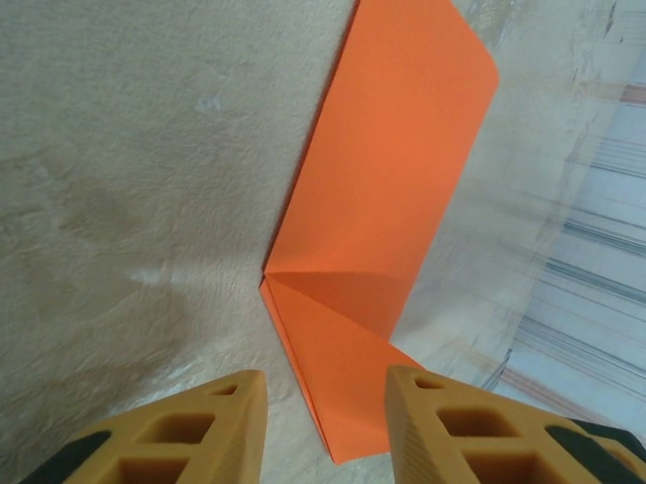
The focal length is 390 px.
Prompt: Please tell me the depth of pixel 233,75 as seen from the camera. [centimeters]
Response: 7.9

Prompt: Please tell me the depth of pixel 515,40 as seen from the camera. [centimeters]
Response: 18.5

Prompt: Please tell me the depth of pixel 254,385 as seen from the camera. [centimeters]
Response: 8.1

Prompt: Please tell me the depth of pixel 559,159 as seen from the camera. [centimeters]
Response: 38.4

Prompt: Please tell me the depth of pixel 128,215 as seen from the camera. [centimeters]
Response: 7.3

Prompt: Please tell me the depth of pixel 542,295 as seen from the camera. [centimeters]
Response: 68.6

